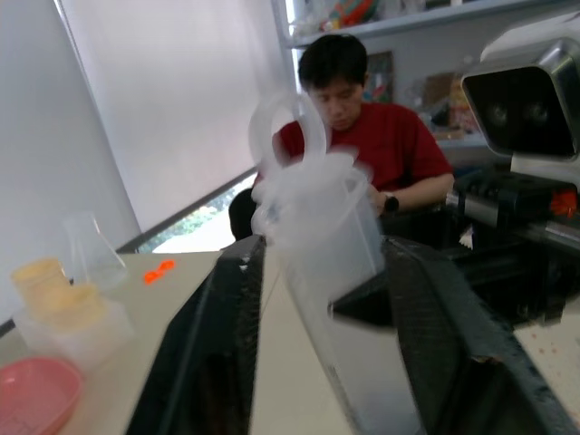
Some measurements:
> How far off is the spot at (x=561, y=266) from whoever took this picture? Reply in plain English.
122 mm from the camera.
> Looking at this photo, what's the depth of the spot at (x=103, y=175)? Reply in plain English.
Approximately 866 mm.
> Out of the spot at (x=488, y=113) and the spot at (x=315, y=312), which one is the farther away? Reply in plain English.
Farther: the spot at (x=488, y=113)
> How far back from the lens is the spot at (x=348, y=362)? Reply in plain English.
114 mm or so.
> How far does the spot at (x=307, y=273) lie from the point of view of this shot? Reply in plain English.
About 109 mm from the camera.
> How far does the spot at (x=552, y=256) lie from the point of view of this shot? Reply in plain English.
Estimated at 122 mm.
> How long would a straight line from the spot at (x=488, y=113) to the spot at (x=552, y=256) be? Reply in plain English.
Best guess: 63 mm.
